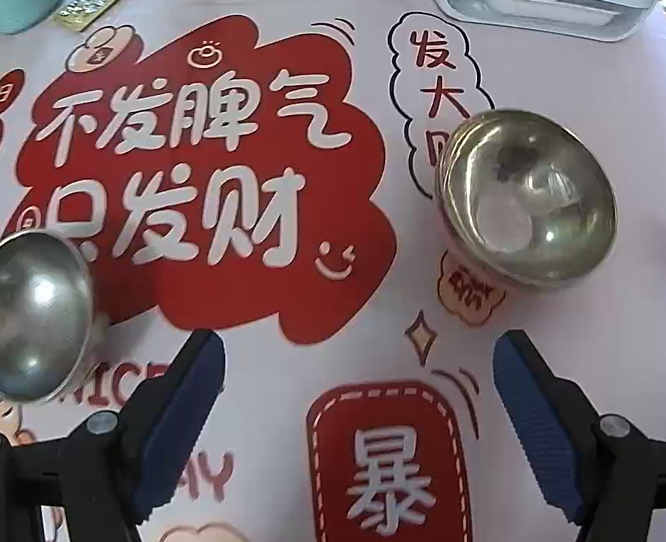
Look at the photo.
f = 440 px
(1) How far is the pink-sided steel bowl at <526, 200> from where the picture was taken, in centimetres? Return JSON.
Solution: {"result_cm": 26.9}
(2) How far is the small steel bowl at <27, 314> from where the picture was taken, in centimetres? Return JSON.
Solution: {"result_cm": 23.8}
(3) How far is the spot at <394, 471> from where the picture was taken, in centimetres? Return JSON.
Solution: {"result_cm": 24.7}
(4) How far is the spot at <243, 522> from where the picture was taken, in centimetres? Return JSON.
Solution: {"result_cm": 23.5}
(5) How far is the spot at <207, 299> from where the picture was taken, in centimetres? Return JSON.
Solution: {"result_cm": 27.9}
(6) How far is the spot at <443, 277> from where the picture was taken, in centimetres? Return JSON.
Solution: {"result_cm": 28.6}
